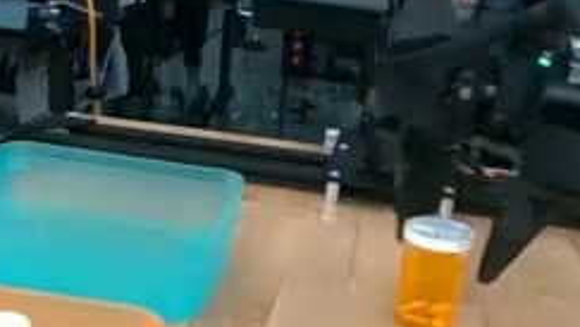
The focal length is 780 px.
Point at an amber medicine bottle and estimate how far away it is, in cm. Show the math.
Position in the image: (433, 275)
Opposite edges: (399, 270), (463, 277)
Size in the image = √((463 - 399)² + (277 - 270)²) = 64 px
Physical size ≈ 4.0 cm
Depth = focal length · physical size / size in the image = 780 · 4.0 / 64 = 48.8 cm
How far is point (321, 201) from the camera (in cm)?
72.5
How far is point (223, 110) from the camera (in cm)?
329.7
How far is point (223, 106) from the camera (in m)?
3.314
